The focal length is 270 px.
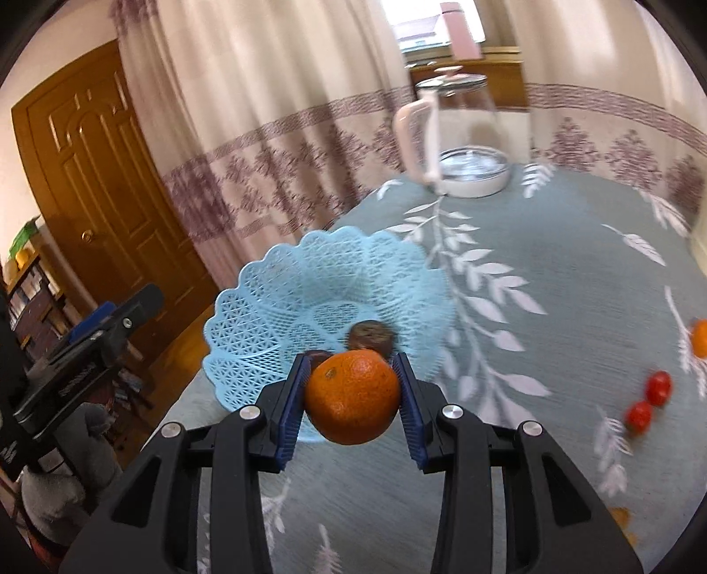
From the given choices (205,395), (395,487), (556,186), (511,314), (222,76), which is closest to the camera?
(395,487)

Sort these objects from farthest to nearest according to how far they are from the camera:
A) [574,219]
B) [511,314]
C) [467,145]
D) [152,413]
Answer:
[152,413], [467,145], [574,219], [511,314]

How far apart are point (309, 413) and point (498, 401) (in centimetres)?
15.1

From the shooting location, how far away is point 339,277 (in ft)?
0.962

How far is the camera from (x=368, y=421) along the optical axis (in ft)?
0.289

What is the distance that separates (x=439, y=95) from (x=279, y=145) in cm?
55.3

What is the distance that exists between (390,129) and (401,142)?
0.912 ft

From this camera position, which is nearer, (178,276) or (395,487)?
(395,487)

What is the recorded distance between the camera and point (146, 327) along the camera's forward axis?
1401mm

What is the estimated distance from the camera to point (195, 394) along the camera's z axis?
0.249 metres

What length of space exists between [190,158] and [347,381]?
1454 mm

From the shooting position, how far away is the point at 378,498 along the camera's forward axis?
0.475ft

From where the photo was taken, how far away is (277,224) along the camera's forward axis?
1.061 m

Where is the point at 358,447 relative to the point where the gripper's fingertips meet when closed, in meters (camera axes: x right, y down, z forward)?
(0.004, 0.080, 0.048)

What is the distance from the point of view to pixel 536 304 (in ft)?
0.703

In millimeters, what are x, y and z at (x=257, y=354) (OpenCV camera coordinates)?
(-91, 61, 247)

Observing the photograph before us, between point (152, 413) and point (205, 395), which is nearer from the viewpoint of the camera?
point (205, 395)

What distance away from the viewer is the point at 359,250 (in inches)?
11.15

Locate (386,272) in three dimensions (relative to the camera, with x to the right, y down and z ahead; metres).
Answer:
(0.035, -0.019, 0.268)

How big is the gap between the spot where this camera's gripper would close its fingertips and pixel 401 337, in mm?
114

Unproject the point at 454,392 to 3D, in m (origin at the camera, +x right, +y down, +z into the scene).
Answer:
(0.079, 0.078, 0.189)

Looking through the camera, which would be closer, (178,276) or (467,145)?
(467,145)

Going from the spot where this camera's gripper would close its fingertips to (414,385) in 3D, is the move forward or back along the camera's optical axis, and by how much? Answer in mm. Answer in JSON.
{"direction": "back", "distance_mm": 40}

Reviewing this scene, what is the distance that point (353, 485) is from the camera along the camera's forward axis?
0.510 ft

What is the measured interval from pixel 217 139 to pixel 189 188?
1.182 ft

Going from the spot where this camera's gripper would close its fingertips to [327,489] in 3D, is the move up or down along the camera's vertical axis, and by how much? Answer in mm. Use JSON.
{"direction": "down", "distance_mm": 107}

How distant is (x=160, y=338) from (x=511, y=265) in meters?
1.947
